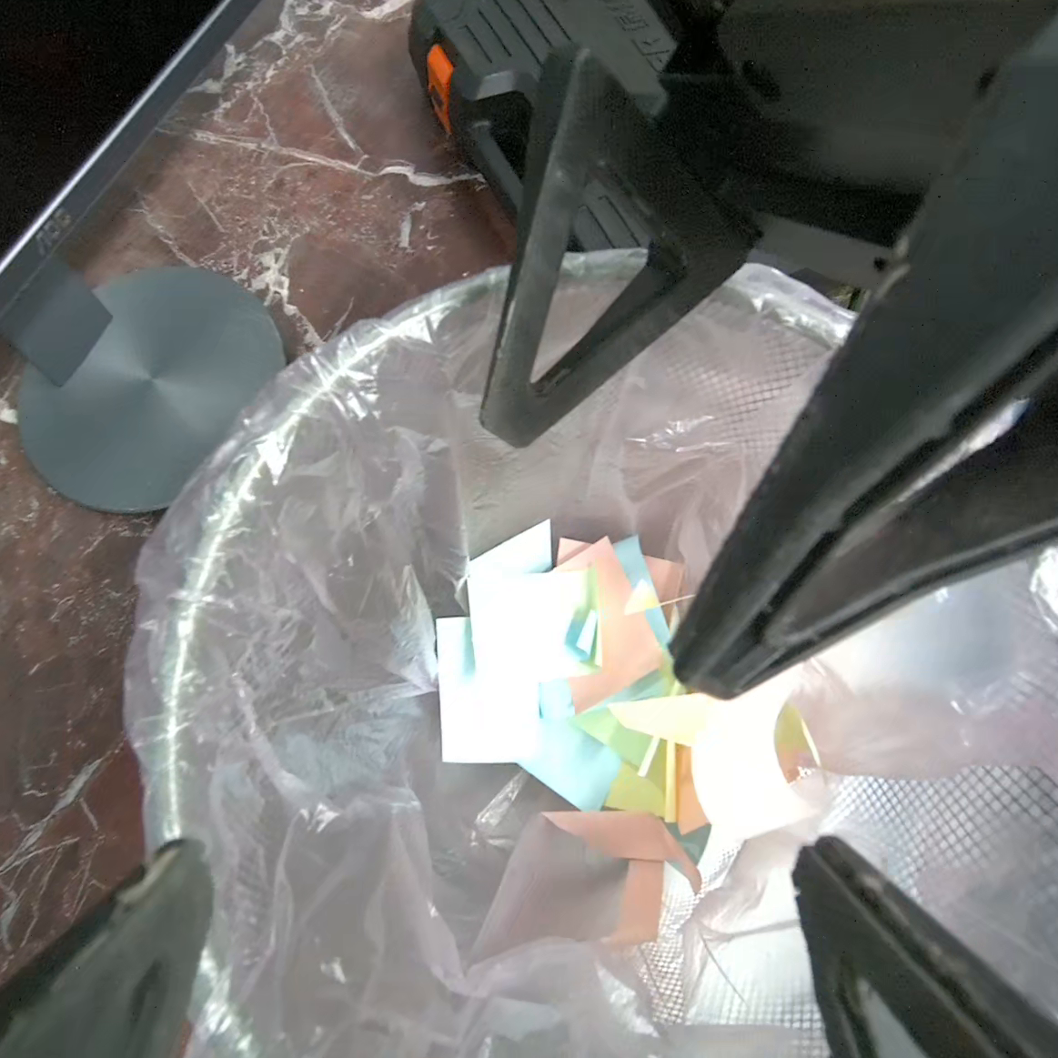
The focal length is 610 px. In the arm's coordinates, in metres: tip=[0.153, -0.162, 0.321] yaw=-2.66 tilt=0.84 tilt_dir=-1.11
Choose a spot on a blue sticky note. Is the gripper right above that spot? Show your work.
Blue sticky note: pixel (626, 547)
Where the gripper would land: (493, 798)
Error right in the picture: about 0.068 m
Error up in the picture: about 0.113 m
Picture right, in the arm's axes = (cos(yaw), sin(yaw)) = (cos(-2.66), sin(-2.66)) = (-0.886, -0.463)
Picture up, in the arm's axes = (-sin(yaw), cos(yaw)) = (0.463, -0.886)
Move = error right * picture right + error up * picture up = 0.068 * (-0.886, -0.463) + 0.113 * (0.463, -0.886) = (-0.008, -0.132) m
New position = tip + move = (0.153, -0.162) + (-0.008, -0.132) = (0.145, -0.294) m
Length of the move = sqrt((-0.008)^2 + (-0.132)^2) = 0.132 m
Lined up (within 0.02 m)? 0.132 >= 0.02, so no
